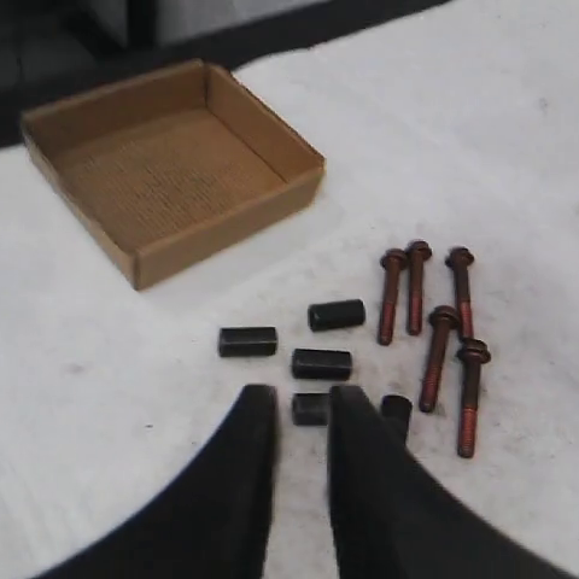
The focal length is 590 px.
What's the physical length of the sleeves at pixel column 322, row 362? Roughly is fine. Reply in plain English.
I'd put the sleeves at pixel column 322, row 362 at 4 cm.

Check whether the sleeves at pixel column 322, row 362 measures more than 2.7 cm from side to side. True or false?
false

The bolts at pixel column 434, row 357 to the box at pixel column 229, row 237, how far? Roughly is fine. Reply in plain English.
The distance is about 16 cm.

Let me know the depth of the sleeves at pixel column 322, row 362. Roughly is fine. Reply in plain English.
Its depth is about 35 cm.

